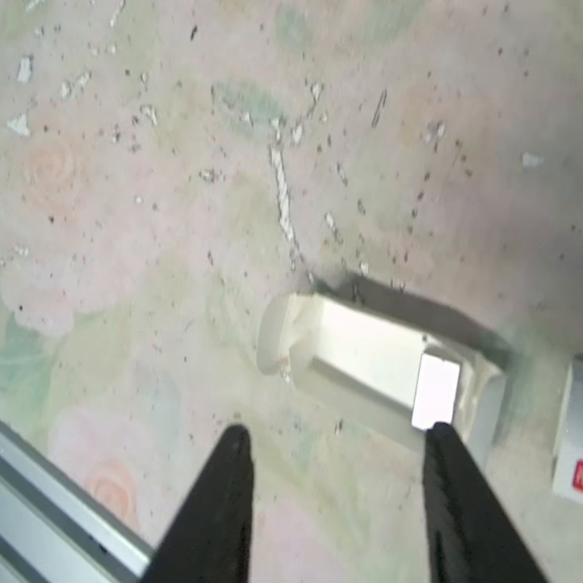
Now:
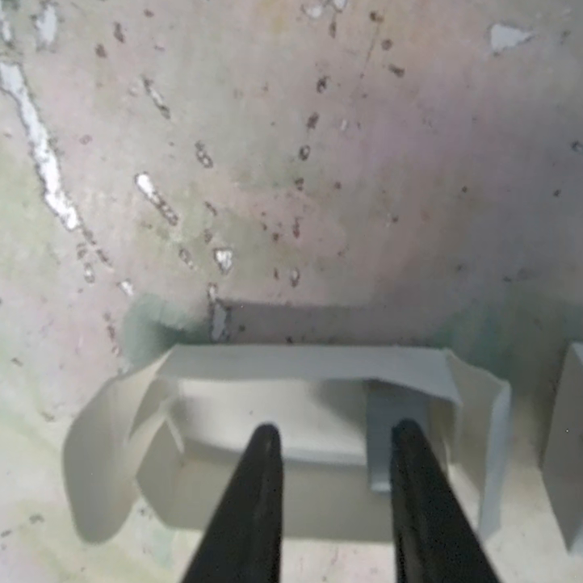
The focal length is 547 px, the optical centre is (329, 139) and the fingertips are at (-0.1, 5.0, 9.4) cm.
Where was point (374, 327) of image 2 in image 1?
[446, 323]
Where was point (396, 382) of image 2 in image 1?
[443, 349]
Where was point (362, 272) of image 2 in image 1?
[441, 289]
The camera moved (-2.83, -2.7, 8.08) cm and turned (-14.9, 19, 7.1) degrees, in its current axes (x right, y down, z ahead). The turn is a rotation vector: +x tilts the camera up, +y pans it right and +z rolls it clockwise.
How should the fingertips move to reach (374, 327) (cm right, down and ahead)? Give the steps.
Match in image 1: (446, 323)
Lens distortion: small
Without the rotation = (446, 323) rotated by (14.9, -19, -7.1) degrees = (273, 168)
Shift in y = 168 - 327 = -159 px
Pixels from centre = 168 - 139 = 29 px
Depth = (focal length · move down - pixels from centre · move ahead) / shift = (547 · (-2.7) - 29 · 8.08) / (-159) = (-1476.9 - 234.32) / (-159) = -1711.22 / (-159) = 10.8 cm
Right of the camera ≈ 0.9 cm
Down from the camera ≈ 3.5 cm
Offset = (right, down, depth) - fingertips = (0.9, 3.5, 10.8) - (-0.1, 5.0, 9.4) = (1.0, -1.5, 1.4) cm
Is that point where the fingertips would close? no
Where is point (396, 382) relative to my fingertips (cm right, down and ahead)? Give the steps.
Match in image 1: (443, 349)
Lens distortion: small
Without the rotation = (443, 349) rotated by (14.9, -19, -7.1) degrees = (273, 191)
Shift in y = 191 - 382 = -191 px
Pixels from centre = 191 - 139 = 52 px
Depth = (focal length · move down - pixels from centre · move ahead) / shift = (547 · (-2.7) - 52 · 8.08) / (-191) = (-1476.9 - 420.16) / (-191) = -1897.06 / (-191) = 9.9 cm
Right of the camera ≈ 1.2 cm
Down from the camera ≈ 4.1 cm
Offset = (right, down, depth) - fingertips = (1.2, 4.1, 9.9) - (-0.1, 5.0, 9.4) = (1.3, -0.9, 0.5) cm
Is that point where the fingertips would close? maybe
